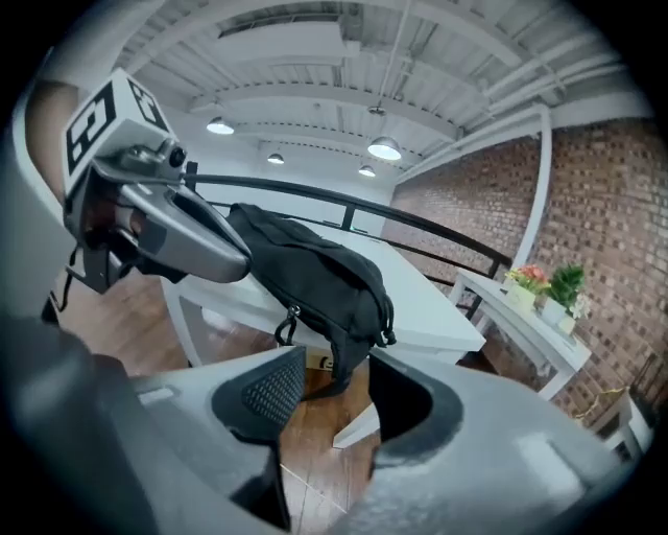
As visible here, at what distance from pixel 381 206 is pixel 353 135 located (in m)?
4.055

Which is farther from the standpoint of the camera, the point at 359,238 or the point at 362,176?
the point at 362,176

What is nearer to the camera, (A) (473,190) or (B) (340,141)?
(A) (473,190)

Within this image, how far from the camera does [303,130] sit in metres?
3.496

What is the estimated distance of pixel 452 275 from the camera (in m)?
1.900

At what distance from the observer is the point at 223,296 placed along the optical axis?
0.206 meters

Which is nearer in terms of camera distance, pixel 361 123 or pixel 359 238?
pixel 359 238

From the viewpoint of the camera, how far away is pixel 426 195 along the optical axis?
3.083m

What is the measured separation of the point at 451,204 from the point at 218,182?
10.199 feet

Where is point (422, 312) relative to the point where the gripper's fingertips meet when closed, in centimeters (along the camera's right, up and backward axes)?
(15.4, -2.1, -13.5)

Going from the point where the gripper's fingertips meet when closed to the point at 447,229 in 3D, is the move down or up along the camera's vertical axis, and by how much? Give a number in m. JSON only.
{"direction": "up", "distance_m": 0.345}

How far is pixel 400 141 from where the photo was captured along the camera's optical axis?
126.70 inches

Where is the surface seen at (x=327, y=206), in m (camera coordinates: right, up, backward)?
(-0.294, 2.353, -5.725)

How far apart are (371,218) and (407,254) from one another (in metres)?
3.052

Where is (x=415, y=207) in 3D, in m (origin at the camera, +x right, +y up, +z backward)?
(2.016, 1.530, -3.551)

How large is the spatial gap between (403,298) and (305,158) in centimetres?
660.2

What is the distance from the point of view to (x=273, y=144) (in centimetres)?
492.5

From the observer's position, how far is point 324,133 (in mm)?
3521

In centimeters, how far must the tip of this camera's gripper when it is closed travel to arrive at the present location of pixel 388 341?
11.1

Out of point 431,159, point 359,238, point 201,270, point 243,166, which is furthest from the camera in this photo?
point 243,166

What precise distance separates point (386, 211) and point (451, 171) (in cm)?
251.4

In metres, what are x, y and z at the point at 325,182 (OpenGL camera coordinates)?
(-0.377, 3.298, -5.590)

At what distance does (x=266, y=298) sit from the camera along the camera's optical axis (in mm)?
202

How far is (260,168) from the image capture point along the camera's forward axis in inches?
211.72

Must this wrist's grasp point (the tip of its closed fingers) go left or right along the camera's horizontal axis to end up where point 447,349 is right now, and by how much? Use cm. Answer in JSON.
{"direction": "right", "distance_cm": 18.5}

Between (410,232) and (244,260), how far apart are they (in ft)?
13.360

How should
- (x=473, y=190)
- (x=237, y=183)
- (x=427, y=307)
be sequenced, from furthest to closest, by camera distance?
(x=473, y=190) → (x=237, y=183) → (x=427, y=307)
